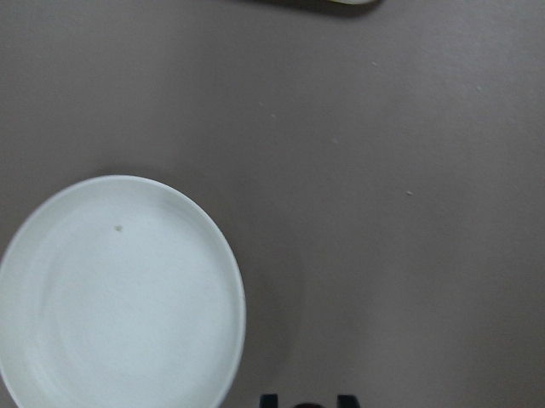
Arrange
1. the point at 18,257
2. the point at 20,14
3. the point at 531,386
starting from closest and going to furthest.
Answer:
the point at 531,386 < the point at 18,257 < the point at 20,14

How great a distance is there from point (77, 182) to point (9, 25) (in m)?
0.166

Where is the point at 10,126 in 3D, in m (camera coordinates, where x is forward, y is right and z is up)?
(0.343, -0.230, 0.067)

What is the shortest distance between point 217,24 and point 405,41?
0.498 feet

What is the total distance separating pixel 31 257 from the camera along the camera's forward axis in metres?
0.316

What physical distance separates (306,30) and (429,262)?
0.203 m

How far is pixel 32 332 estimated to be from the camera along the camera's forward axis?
313mm

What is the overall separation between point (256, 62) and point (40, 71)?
7.64 inches

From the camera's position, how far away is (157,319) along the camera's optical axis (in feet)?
0.997

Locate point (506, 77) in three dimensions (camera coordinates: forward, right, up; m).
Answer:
(0.287, 0.171, 0.092)

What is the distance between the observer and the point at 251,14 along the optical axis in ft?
1.058

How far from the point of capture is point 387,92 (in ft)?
0.980

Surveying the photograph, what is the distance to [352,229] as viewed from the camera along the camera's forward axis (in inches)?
11.44

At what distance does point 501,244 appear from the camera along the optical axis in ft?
0.899

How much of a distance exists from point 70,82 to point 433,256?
0.328m

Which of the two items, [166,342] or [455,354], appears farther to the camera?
[166,342]

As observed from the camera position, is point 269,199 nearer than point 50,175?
Yes

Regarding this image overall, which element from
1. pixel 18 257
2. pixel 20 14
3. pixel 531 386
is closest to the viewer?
pixel 531 386

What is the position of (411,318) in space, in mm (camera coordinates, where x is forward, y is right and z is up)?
(277, 98, -82)

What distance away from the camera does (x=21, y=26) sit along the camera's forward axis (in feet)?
1.161

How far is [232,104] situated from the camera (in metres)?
0.316

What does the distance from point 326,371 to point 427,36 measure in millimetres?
261

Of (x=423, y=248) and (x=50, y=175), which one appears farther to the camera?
(x=50, y=175)
